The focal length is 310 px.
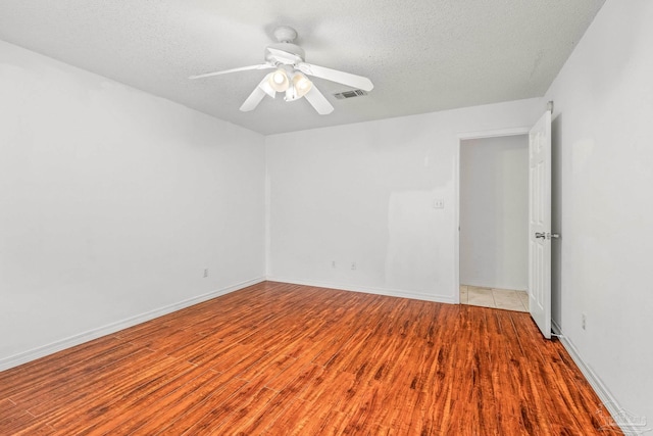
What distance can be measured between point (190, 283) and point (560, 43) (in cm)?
442

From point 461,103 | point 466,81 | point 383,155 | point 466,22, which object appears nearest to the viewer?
point 466,22

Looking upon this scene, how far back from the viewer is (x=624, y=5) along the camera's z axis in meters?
1.67

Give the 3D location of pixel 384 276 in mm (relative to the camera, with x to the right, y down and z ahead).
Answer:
(830, 837, 4410)

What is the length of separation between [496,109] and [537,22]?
183 centimetres

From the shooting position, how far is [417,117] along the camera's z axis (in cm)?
418

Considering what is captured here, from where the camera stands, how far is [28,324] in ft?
8.04

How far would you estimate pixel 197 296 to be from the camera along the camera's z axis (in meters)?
3.99

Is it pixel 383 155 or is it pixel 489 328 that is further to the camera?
pixel 383 155

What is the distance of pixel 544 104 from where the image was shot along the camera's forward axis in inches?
135

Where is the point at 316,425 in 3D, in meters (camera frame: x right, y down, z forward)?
(-0.05, 1.16, 1.72)

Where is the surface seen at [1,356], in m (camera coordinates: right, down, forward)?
(-2.44, 1.04, 2.30)

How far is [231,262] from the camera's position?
4.55 metres

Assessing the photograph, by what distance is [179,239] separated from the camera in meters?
3.76

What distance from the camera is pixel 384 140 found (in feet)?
14.4

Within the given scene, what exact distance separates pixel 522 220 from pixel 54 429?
538 centimetres

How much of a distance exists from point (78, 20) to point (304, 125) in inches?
114

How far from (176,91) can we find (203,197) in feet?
4.41

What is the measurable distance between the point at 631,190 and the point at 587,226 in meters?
0.65

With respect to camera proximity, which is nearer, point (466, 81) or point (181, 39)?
point (181, 39)

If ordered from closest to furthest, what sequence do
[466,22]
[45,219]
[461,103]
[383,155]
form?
[466,22] < [45,219] < [461,103] < [383,155]

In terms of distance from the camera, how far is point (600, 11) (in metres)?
1.94

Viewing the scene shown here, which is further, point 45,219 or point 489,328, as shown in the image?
point 489,328
